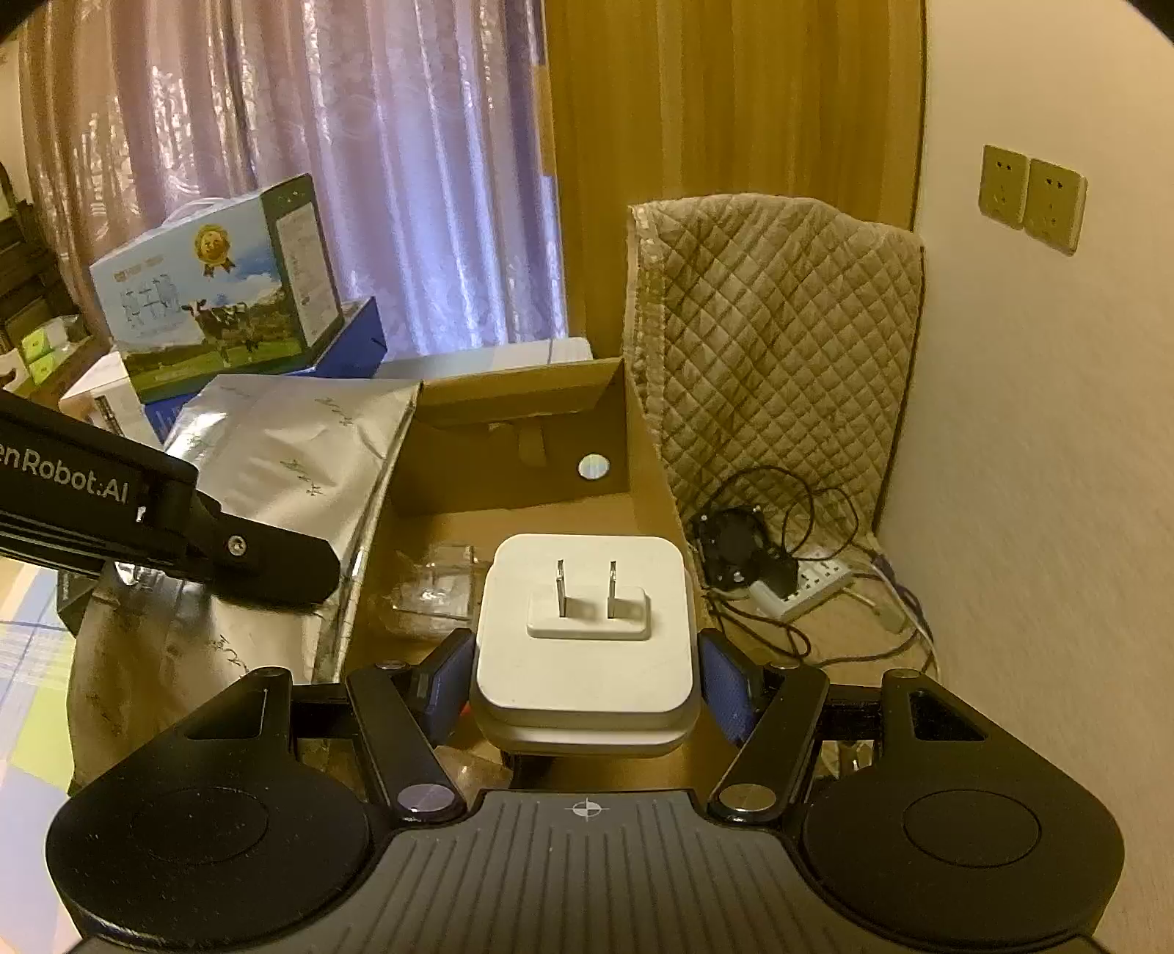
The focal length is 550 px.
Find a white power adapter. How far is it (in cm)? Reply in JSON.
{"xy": [585, 664], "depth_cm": 12.3}
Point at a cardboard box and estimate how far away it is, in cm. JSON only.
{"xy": [230, 286], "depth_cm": 45.4}
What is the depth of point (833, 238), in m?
0.594
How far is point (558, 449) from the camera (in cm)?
43.9
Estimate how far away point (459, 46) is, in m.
1.007
